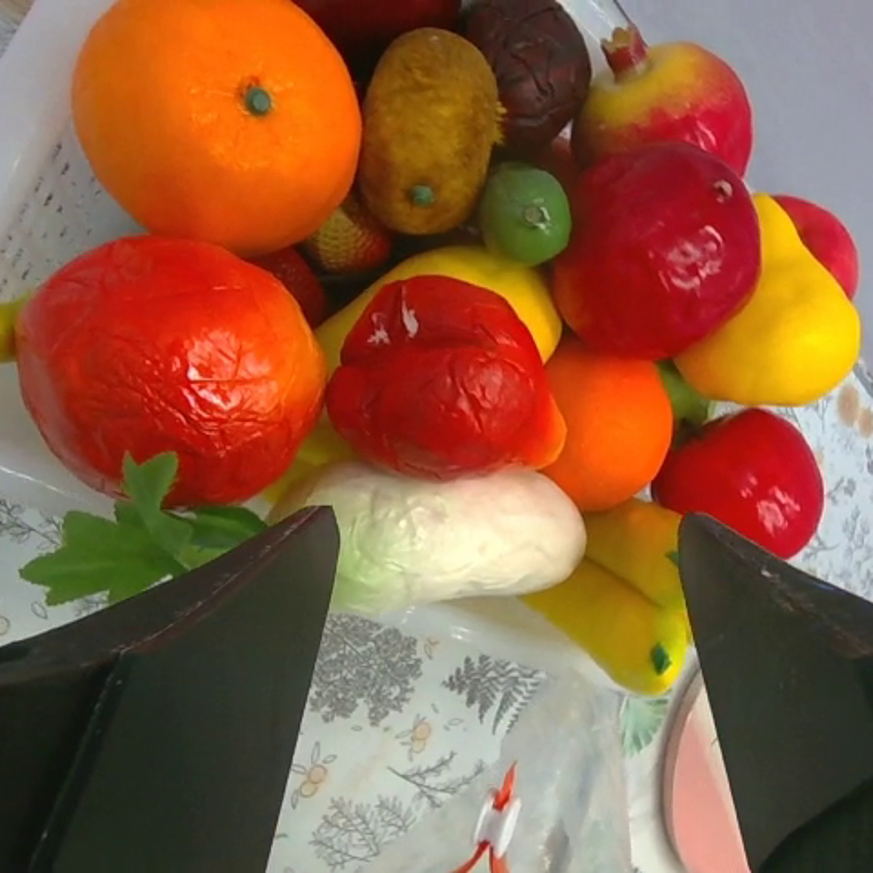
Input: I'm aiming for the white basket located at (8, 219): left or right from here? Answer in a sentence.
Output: To reach the white basket located at (8, 219), the hand has to go left.
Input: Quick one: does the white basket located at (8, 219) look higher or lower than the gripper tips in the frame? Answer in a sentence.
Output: The white basket located at (8, 219) is higher in the frame.
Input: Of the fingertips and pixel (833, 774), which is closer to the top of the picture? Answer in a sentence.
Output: The fingertips are closer to the top edge than pixel (833, 774).
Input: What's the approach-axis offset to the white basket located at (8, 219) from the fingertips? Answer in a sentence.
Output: The approach depth from the fingertips to the white basket located at (8, 219) is about 8.6 cm.
